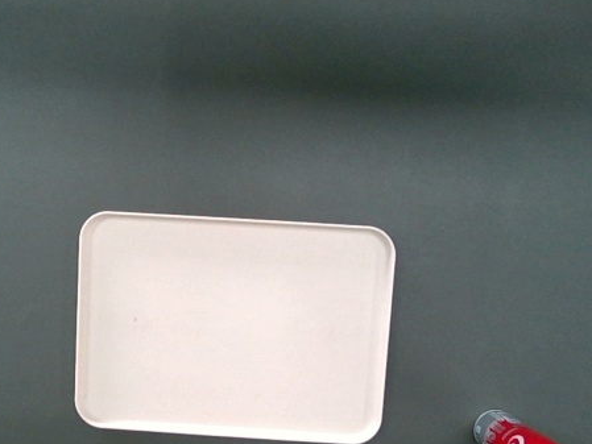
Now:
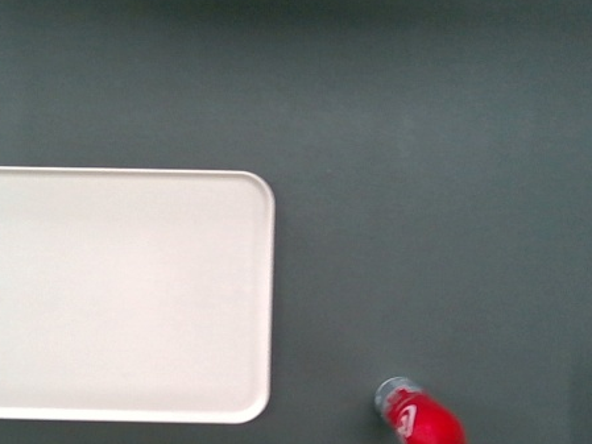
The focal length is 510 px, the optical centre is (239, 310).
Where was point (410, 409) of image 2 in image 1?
[518, 438]
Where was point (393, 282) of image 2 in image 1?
[495, 326]
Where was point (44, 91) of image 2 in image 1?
[203, 153]
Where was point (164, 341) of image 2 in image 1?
[291, 369]
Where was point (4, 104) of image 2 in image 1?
[169, 163]
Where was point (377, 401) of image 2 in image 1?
[477, 430]
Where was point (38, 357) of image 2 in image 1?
[182, 379]
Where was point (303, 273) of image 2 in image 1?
[416, 315]
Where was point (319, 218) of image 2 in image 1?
[433, 268]
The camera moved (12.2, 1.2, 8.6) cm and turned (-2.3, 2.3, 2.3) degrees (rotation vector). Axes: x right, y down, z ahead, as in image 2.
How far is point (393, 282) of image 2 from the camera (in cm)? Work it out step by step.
Same point in image 1: (495, 326)
Lens distortion: small
Corrected for the turn = (495, 326) rotated by (2.3, -2.3, -2.3) degrees = (470, 296)
Parallax in x = 470 − 393 = 77 px
Pixels from centre = 470 − 239 = 231 px
Depth = (focal length × move right − pixels from centre × move ahead) ÷ parallax = (510 × 12.2 − 231 × 8.6) ÷ 77 = (6222 − 1986.6) ÷ 77 = 4235.4 ÷ 77 = 55.0 cm
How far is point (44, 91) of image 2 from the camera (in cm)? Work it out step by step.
Same point in image 1: (203, 153)
Lens distortion: small
Corrected for the turn = (203, 153) rotated by (2.3, -2.3, -2.3) degrees = (175, 132)
Parallax in x = 175 − 44 = 131 px
Pixels from centre = 175 − 239 = -64 px
Depth = (focal length × move right − pixels from centre × move ahead) ÷ parallax = (510 × 12.2 − (-64) × 8.6) ÷ 131 = (6222 − (-550.4)) ÷ 131 = 6772.4 ÷ 131 = 51.7 cm
